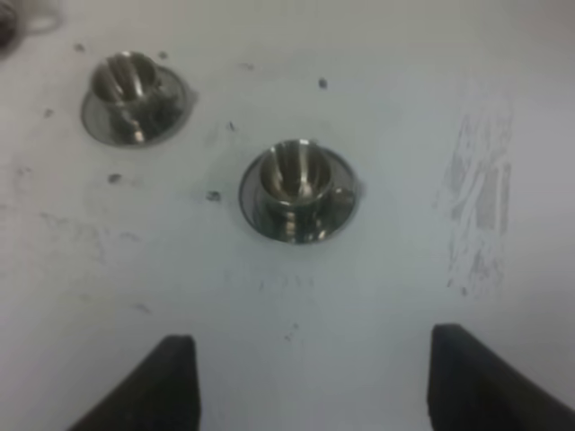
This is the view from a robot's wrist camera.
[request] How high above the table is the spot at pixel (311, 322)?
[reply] ~0 mm
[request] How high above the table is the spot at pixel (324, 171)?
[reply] ~32 mm
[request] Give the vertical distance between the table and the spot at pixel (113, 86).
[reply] ~32 mm
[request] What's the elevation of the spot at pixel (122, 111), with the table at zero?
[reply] ~33 mm
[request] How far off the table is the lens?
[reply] ~377 mm
